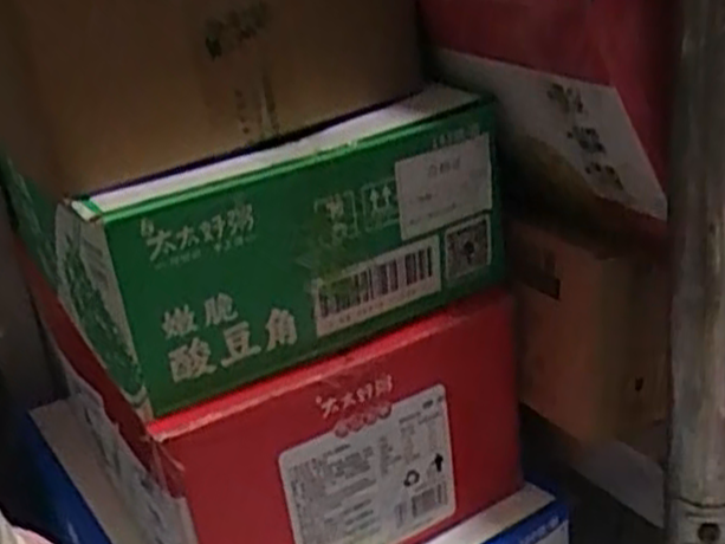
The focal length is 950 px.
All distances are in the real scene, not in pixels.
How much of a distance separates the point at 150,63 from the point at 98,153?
5.5 cm

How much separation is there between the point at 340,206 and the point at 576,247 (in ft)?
0.505

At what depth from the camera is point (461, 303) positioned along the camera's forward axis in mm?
586

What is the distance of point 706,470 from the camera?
565 millimetres

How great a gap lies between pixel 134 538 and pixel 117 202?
0.939 feet

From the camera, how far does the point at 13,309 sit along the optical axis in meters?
0.807

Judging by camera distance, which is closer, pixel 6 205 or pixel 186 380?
pixel 186 380

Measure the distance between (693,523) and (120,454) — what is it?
0.356m

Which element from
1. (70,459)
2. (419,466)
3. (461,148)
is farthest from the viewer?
(70,459)

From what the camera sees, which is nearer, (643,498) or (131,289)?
(131,289)

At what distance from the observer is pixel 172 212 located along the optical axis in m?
0.492

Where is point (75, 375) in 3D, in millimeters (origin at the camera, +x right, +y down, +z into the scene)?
(-199, 72, 667)

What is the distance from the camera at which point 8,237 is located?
799 millimetres

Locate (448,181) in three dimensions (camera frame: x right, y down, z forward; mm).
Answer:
(51, -54, 560)

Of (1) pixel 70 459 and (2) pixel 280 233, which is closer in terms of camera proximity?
(2) pixel 280 233

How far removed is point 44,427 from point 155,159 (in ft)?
1.264

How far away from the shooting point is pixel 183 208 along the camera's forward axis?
0.495m

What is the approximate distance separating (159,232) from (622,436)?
33.7 centimetres

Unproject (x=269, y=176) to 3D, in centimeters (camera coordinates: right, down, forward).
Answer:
(-5.0, -5.1, 51.0)

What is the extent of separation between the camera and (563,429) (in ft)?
2.074

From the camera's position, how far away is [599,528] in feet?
2.192

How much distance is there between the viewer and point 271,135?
546 millimetres

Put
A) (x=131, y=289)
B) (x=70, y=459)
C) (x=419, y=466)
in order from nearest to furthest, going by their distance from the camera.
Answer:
(x=131, y=289) → (x=419, y=466) → (x=70, y=459)
